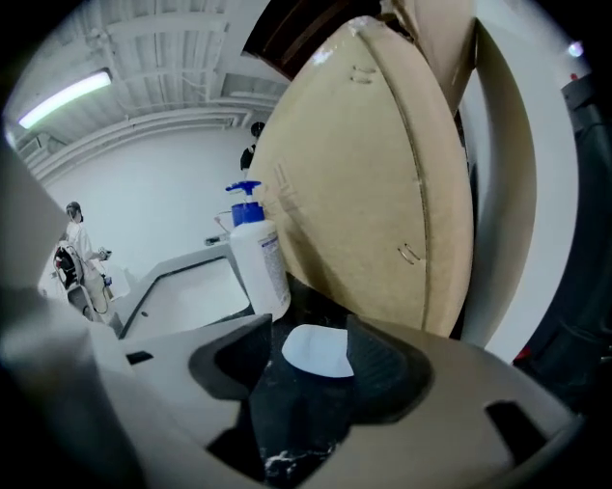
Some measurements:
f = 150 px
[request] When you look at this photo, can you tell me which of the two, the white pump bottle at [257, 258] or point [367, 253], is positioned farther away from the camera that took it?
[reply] the white pump bottle at [257, 258]
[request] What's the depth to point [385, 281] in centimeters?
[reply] 12.4cm
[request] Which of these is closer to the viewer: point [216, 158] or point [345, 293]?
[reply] point [345, 293]
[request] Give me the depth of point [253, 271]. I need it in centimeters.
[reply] 18.0cm
